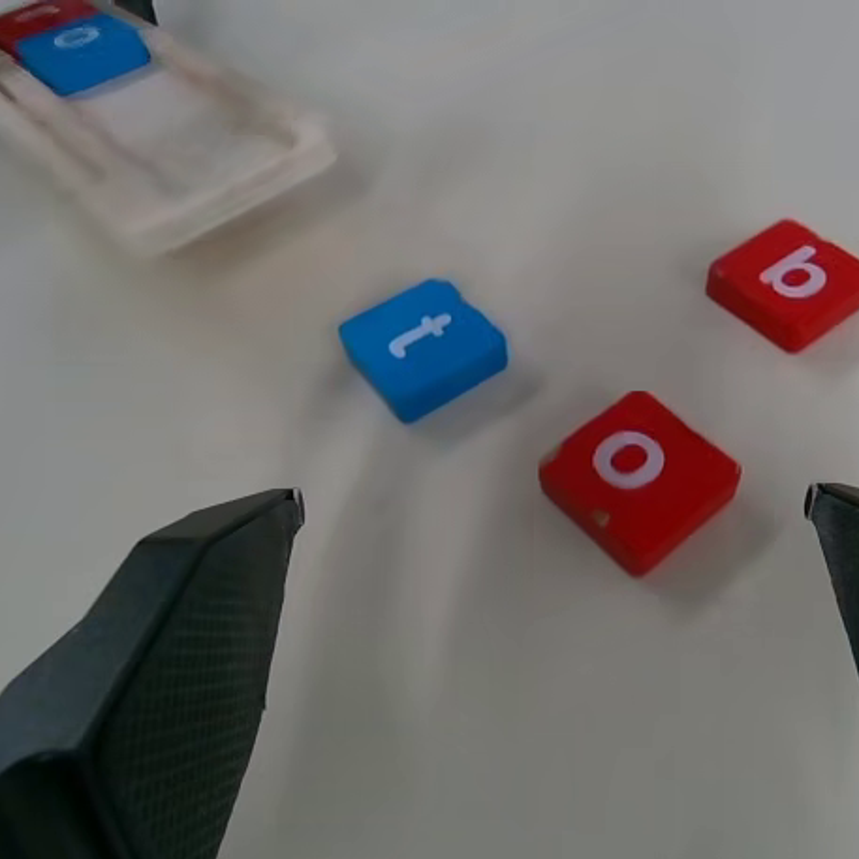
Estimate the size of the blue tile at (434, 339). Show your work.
Actual size ≈ 3.3 cm
Opposite edges: (368, 379), (479, 312)
Size in pixels = √((479 − 368)² + (379 − 312)²) = 130 px
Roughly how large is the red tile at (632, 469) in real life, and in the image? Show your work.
Actual size ≈ 3.3 cm
Opposite edges: (586, 424), (694, 531)
Size in pixels = √((694 − 586)² + (531 − 424)²) = 152 px
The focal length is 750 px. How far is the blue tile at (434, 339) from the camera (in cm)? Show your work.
Distance = focal length × actual size / size in pixels = 750 × 3.3 / 130 = 19.0 cm
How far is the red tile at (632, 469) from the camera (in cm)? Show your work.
Distance = focal length × actual size / size in pixels = 750 × 3.3 / 152 = 16.3 cm
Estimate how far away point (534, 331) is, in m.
0.195
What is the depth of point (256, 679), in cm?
8.5
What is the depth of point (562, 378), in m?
0.186
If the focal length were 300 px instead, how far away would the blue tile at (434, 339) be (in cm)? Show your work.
Distance = focal length × actual size / size in pixels = 300 × 3.3 / 130 = 7.6 cm
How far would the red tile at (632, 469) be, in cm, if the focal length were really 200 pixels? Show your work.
Distance = focal length × actual size / size in pixels = 200 × 3.3 / 152 = 4.3 cm
